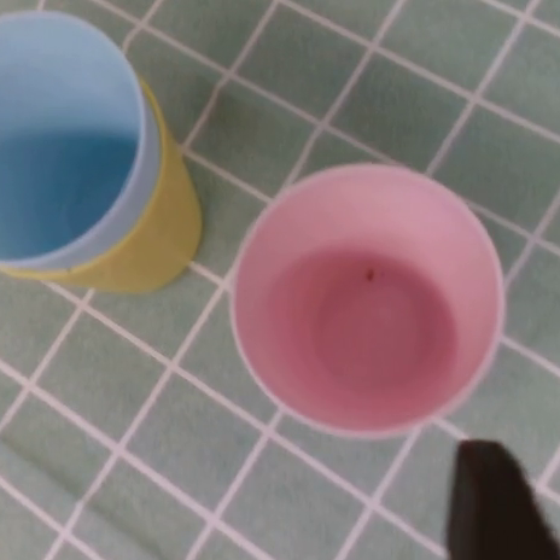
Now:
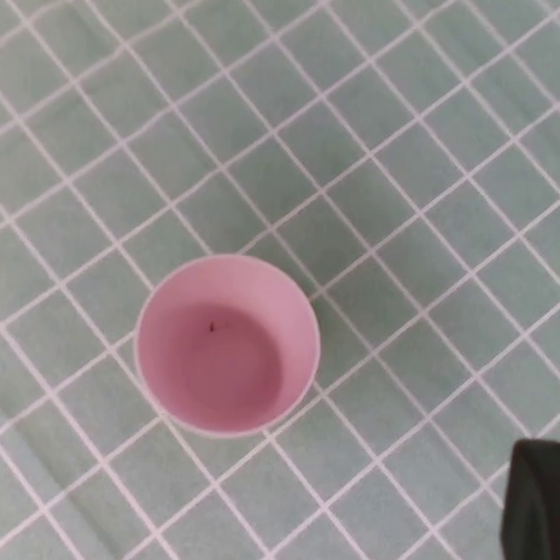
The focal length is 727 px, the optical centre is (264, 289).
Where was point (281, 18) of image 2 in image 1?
out of view
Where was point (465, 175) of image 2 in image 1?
out of view
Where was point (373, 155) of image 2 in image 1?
out of view
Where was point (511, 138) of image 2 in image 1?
out of view
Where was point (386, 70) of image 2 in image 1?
out of view
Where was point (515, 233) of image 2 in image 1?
out of view
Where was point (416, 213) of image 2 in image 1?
out of view
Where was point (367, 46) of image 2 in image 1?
out of view
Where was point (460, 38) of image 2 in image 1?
out of view
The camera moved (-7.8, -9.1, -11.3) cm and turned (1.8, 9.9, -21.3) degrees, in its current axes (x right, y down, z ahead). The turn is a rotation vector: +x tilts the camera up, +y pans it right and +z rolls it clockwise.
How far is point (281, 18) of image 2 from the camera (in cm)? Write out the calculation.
In image 1: out of view, so can't triangulate
Depth by eye ≈ 46.6 cm
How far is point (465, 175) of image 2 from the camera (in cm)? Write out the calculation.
In image 1: out of view, so can't triangulate
Depth by eye ≈ 45.5 cm
